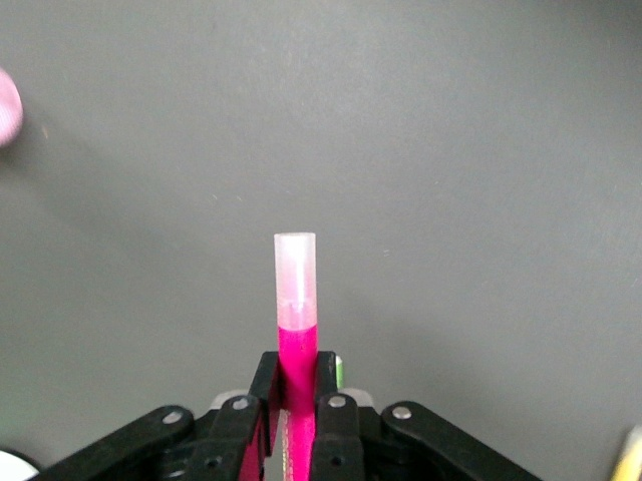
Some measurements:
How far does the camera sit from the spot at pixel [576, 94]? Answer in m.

About 0.348 metres.

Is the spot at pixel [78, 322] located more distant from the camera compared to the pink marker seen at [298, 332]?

Yes.

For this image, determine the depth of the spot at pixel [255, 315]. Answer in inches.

About 16.6 inches.

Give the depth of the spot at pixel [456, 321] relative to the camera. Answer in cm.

About 39.2 centimetres.

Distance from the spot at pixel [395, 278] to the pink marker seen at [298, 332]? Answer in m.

About 0.266 metres.

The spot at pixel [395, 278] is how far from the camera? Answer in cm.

About 39.5 centimetres.

